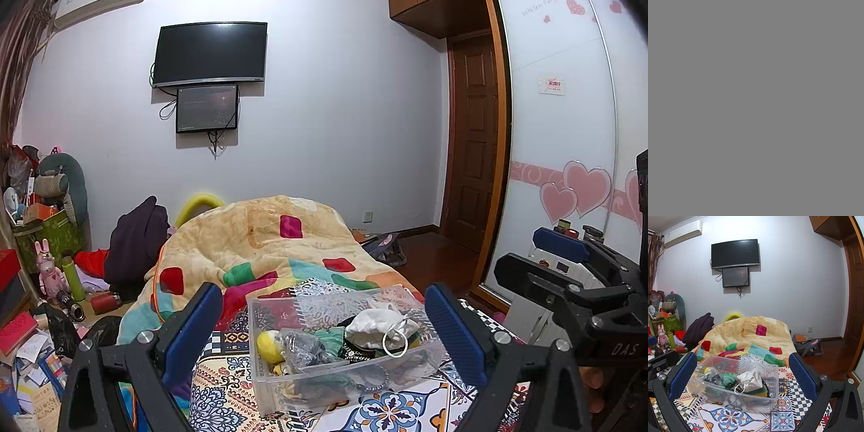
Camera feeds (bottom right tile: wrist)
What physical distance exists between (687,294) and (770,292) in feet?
4.45

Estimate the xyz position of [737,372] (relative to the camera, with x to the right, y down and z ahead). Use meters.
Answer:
(-0.066, 0.187, 0.400)

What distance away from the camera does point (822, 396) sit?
0.05 meters

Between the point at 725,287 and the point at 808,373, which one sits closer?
the point at 808,373

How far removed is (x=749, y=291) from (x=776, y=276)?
45.0cm

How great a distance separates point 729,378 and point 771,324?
0.68 metres

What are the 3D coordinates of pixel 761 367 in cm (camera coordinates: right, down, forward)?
(2.0, 15.8, 38.7)

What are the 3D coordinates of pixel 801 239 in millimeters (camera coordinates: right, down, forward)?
(789, -1352, 1316)

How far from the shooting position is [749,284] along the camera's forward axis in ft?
4.95

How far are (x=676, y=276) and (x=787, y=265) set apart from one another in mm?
1859

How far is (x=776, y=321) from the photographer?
3.234ft

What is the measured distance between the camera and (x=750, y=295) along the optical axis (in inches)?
63.16

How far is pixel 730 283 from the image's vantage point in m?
1.48

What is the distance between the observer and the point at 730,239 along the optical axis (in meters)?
1.34

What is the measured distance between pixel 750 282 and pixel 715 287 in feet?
1.78

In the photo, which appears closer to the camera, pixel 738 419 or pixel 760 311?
pixel 738 419

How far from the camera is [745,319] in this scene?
94.5 centimetres

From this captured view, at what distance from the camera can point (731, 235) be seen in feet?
4.32

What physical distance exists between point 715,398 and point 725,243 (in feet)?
5.83

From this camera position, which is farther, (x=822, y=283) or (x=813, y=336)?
(x=813, y=336)

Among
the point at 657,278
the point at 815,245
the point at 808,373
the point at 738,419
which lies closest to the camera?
the point at 808,373

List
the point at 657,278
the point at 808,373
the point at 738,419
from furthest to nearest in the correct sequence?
the point at 657,278 > the point at 738,419 > the point at 808,373

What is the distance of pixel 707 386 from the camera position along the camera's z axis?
23.1 cm
